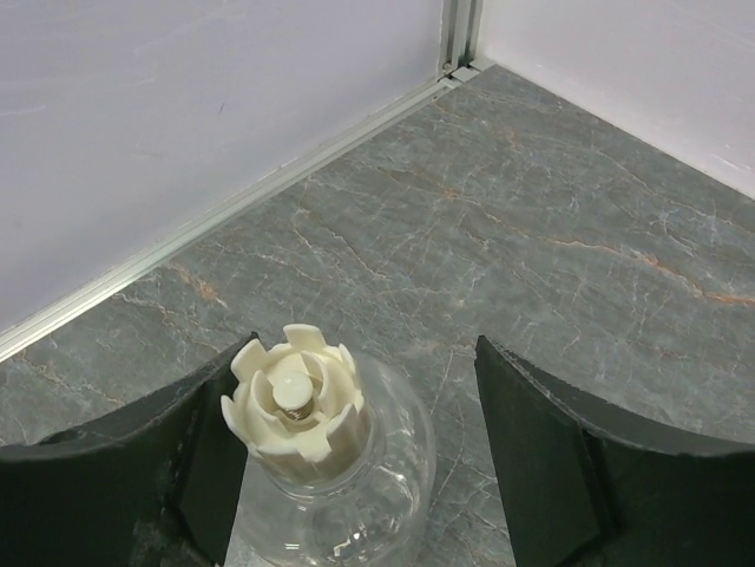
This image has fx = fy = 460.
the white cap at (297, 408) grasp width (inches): 1.6
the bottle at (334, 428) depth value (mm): 108
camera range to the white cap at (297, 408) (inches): 4.3
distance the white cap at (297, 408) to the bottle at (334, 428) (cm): 1.0
